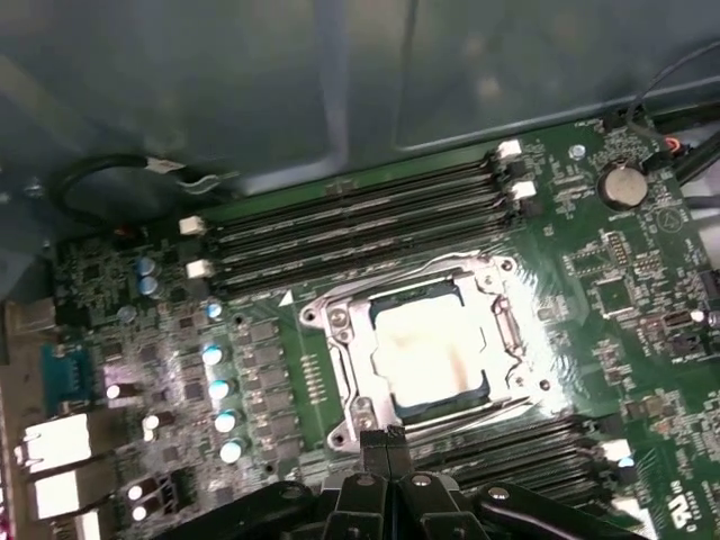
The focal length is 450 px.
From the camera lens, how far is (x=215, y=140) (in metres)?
0.17

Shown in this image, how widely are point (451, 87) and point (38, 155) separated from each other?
0.488ft

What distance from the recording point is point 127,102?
0.14 meters

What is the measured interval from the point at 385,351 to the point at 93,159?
0.13 m

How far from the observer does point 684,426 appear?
0.20 metres

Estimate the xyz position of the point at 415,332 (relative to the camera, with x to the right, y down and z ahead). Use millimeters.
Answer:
(25, 25, 196)

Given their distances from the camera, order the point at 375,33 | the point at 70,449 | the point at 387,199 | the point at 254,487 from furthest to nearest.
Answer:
the point at 387,199 > the point at 254,487 > the point at 70,449 > the point at 375,33

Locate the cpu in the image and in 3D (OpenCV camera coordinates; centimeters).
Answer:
[431, 354], at (3.2, 3.5, 19.4)

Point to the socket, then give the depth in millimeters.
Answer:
(343, 383), 196 millimeters

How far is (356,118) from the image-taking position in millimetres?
177

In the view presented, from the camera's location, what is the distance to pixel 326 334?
0.655ft

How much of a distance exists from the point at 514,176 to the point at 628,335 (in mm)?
90

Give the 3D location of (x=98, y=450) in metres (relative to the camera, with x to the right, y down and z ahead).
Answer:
(-0.101, 0.068, 0.172)

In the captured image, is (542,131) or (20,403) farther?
(542,131)

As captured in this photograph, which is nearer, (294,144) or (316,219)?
(294,144)

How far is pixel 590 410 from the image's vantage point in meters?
0.20

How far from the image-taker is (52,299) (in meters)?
0.18

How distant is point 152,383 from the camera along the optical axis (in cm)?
19.8

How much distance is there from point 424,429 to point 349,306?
6.2 centimetres
